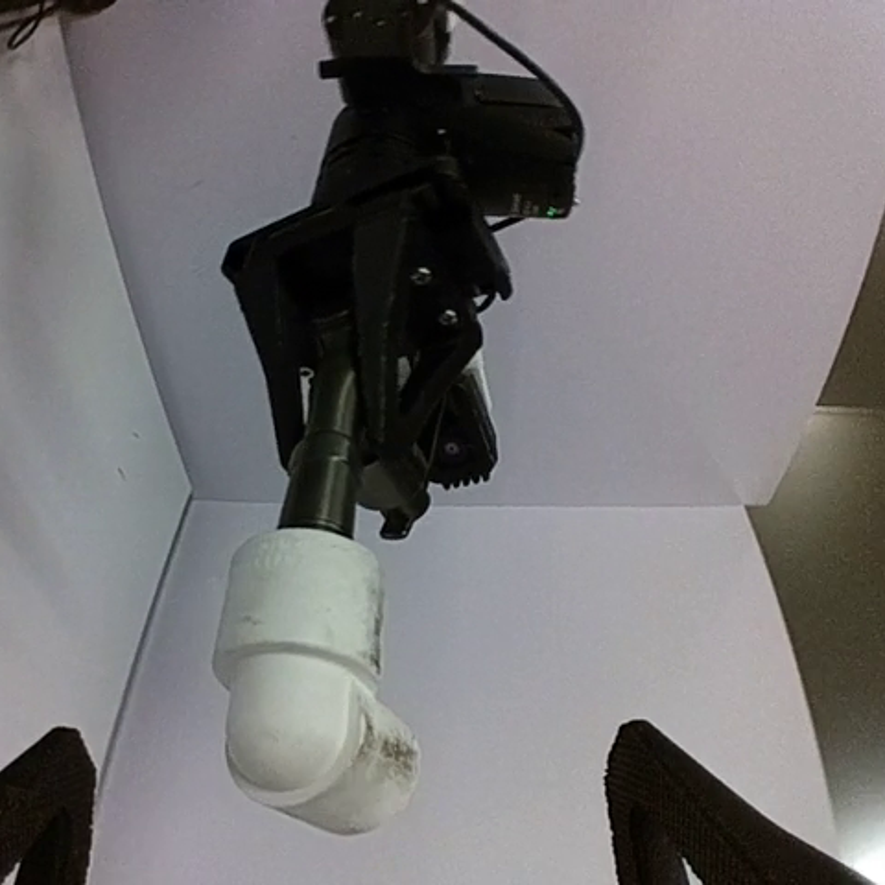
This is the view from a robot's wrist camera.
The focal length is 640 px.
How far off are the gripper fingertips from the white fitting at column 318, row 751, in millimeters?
About 17 mm from the white fitting at column 318, row 751.

